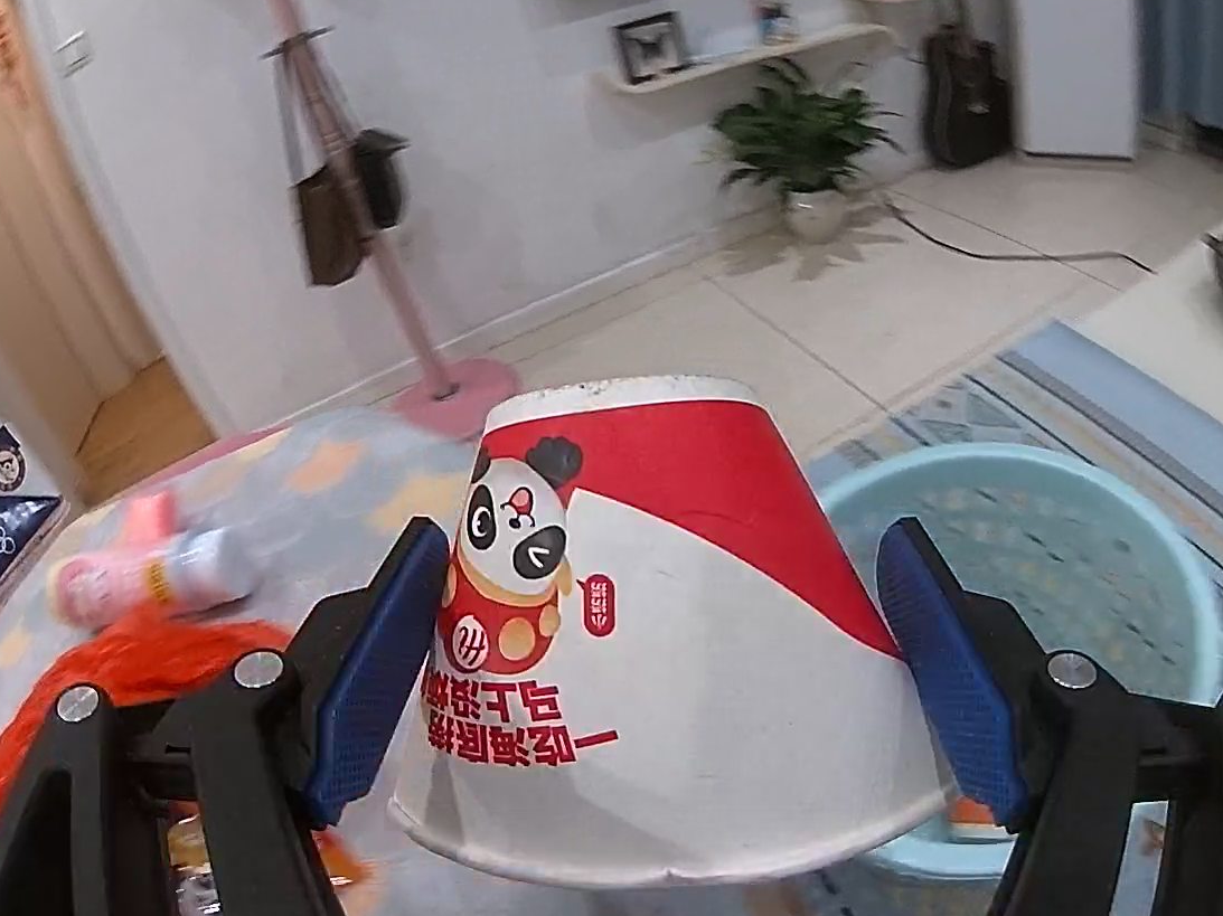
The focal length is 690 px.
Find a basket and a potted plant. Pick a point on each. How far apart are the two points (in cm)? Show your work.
Basket: at (1034, 528), depth ≈ 40.6 cm
Potted plant: at (797, 139), depth ≈ 183.9 cm
Gap in the image plane ≈ 73.5 cm
Depth gap = 183.9 − 40.6 = 143.3 cm
Straight-line distance = √(gap in the image plane² + depth gap²) = √(73.5² + 143.3²) = 161.1 cm
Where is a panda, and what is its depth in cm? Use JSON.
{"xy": [511, 573], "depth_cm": 9.6}
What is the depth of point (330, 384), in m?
1.810
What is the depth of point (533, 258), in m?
1.921
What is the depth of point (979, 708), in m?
0.071
